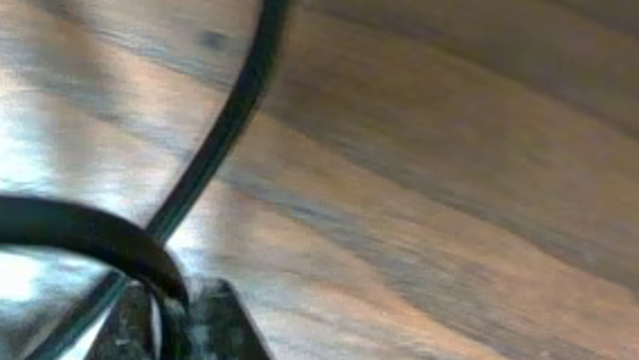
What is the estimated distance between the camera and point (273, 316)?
0.138m

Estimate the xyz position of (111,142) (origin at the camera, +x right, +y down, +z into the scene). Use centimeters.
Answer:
(-3.8, -0.6, 12.9)

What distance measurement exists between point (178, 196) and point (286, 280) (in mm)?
25

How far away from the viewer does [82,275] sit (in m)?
0.134

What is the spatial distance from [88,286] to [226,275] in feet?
0.085

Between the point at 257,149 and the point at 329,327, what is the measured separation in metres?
0.035

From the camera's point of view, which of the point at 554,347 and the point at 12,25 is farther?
the point at 554,347

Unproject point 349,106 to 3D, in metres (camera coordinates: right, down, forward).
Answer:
(0.005, -0.013, 0.132)

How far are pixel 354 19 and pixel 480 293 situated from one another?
5.4 centimetres

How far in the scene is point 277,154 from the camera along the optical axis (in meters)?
0.132

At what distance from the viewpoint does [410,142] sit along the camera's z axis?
0.440 feet

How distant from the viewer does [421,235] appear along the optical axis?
0.452 feet

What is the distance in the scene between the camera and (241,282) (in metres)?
0.137

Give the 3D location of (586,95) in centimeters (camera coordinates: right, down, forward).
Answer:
(4.4, -1.5, 13.5)

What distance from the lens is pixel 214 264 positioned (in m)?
0.135

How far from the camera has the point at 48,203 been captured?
130mm

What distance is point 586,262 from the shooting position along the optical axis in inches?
5.56

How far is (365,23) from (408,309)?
0.169 ft

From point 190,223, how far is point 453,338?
51 millimetres
